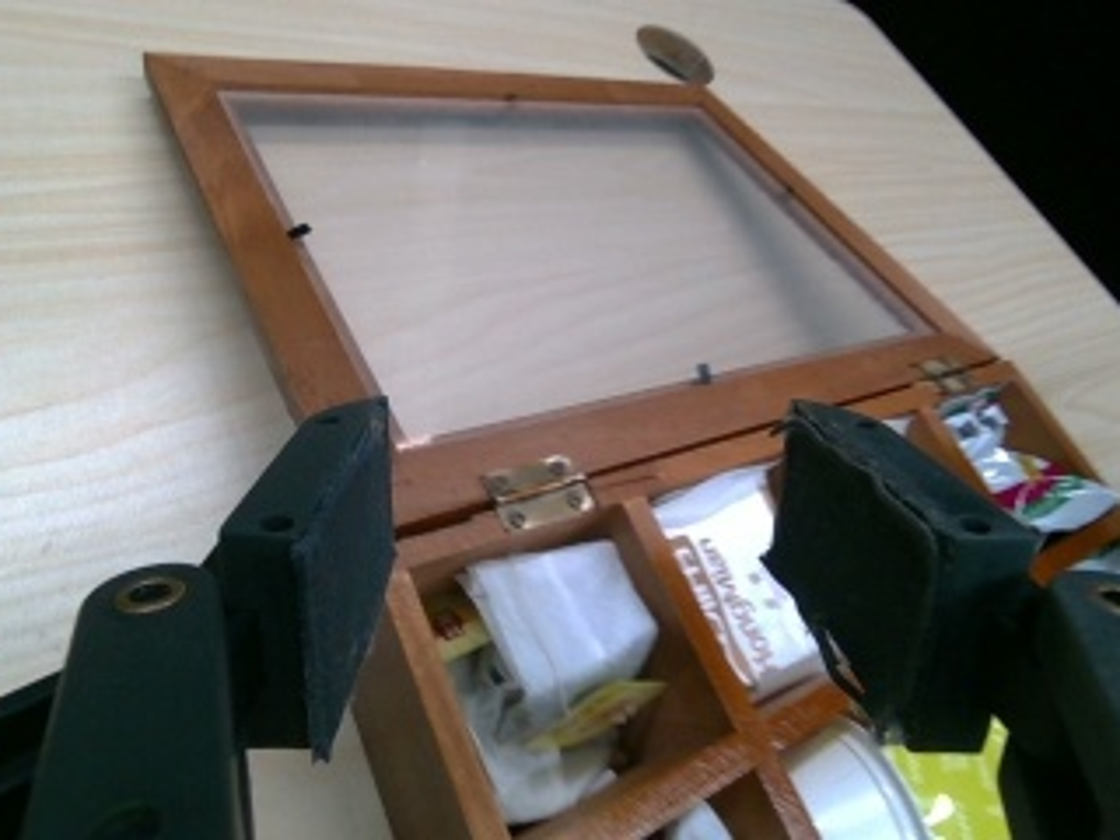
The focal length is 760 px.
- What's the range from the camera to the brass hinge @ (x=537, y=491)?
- ~6.9 in
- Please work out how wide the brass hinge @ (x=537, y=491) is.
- ~0.6 in
